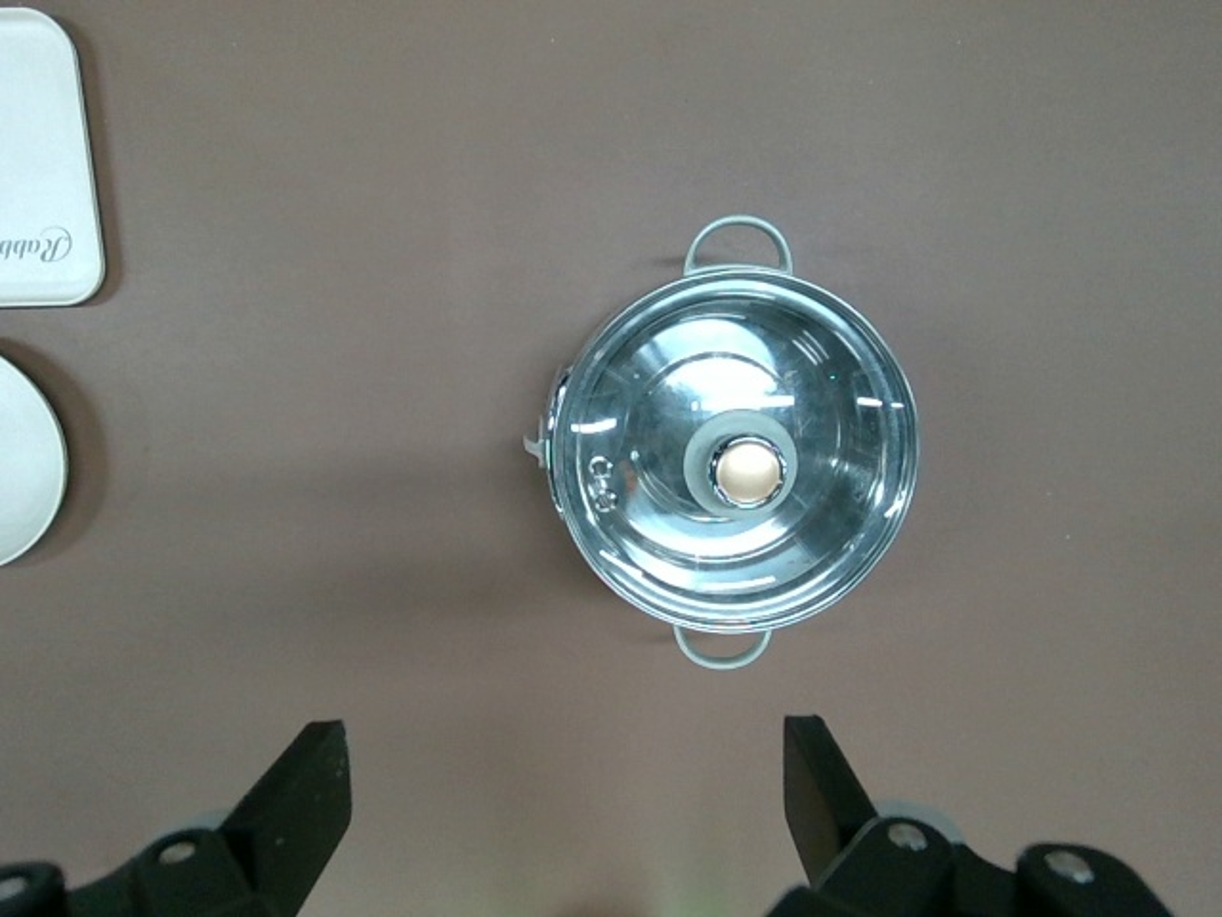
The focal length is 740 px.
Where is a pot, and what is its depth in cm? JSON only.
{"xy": [722, 447], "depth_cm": 45.0}
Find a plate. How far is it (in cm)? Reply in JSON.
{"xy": [31, 438], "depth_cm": 61.7}
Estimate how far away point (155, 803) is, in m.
0.68
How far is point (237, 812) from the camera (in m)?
0.12
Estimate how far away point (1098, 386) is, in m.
0.61
